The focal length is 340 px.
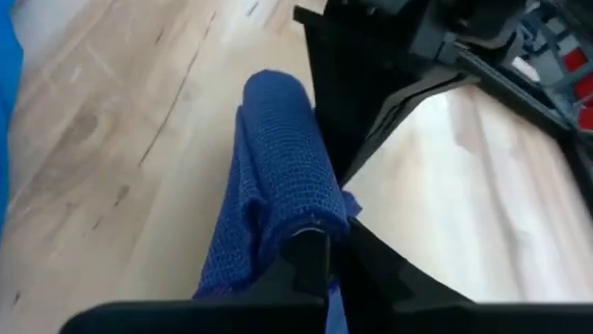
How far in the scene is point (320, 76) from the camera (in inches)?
5.22

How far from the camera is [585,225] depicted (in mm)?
361

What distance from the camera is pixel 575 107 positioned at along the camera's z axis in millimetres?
2543

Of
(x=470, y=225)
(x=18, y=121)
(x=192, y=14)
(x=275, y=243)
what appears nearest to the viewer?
(x=275, y=243)

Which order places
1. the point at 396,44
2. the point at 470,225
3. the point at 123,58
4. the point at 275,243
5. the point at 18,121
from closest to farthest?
the point at 275,243 < the point at 396,44 < the point at 18,121 < the point at 123,58 < the point at 470,225

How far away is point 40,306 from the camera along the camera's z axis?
110 millimetres

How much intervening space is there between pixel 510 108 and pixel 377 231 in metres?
0.32

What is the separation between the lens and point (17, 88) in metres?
0.14

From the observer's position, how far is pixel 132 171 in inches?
5.74

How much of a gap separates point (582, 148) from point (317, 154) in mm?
485

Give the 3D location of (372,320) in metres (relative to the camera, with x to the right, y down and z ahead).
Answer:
(0.015, 0.030, 0.065)

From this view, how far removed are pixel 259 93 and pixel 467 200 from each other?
20.5 cm

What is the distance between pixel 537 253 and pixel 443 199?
113 millimetres

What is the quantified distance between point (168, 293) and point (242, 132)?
0.226 feet

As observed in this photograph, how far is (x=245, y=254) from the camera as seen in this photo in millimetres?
99

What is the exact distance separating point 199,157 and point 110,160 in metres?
0.04

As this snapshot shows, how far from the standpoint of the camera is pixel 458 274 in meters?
0.22

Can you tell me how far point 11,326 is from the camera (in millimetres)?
104

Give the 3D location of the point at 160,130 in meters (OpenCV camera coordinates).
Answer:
(-0.065, -0.017, 0.162)

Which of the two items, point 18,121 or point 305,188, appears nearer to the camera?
point 305,188

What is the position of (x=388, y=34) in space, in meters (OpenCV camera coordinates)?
(0.031, -0.044, 0.112)

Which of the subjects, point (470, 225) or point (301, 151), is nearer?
point (301, 151)

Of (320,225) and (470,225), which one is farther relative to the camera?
(470,225)
